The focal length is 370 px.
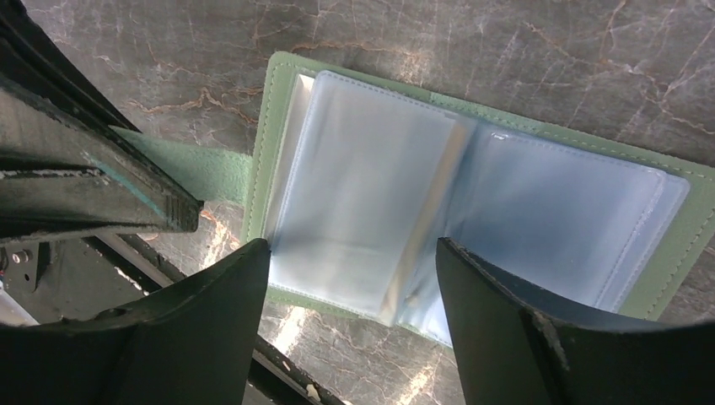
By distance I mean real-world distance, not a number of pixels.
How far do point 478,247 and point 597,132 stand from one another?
57 millimetres

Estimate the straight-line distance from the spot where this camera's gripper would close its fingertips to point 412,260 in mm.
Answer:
25

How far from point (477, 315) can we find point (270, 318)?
0.456 feet

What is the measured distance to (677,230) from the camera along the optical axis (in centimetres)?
12.1

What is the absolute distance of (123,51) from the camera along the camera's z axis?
0.674 ft

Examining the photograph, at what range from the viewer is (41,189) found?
0.115 meters

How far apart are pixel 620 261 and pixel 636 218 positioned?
1.6 centimetres

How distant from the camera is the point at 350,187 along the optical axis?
14.2cm

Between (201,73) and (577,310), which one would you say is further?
(201,73)

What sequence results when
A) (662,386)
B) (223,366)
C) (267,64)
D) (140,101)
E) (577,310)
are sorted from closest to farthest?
1. (662,386)
2. (577,310)
3. (223,366)
4. (267,64)
5. (140,101)

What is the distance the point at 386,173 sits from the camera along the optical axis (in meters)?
0.139

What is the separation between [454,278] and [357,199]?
4.7cm

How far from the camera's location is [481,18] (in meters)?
0.130

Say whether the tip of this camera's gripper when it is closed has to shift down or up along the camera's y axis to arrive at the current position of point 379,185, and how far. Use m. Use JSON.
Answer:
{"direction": "up", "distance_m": 0.024}

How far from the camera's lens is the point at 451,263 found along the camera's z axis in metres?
0.127

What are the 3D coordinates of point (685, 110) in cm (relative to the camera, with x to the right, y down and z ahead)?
(10.4, -2.9, 11.4)

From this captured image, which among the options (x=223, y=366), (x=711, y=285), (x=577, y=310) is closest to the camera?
(x=577, y=310)

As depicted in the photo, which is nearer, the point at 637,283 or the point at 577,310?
the point at 577,310

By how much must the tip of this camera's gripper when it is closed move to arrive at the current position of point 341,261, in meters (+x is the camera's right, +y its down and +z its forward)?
(-0.005, 0.007, 0.004)

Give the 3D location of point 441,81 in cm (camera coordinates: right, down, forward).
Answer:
(3.3, -4.7, 14.1)

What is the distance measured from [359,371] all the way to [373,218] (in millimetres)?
93

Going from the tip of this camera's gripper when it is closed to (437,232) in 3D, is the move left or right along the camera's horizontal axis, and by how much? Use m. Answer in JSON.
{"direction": "right", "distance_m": 0.034}

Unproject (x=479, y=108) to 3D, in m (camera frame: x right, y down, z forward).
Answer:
(0.047, -0.036, 0.137)

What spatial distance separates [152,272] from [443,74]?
0.736ft

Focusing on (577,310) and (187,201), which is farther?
(187,201)

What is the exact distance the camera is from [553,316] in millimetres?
68

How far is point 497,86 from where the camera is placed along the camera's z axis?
0.133m
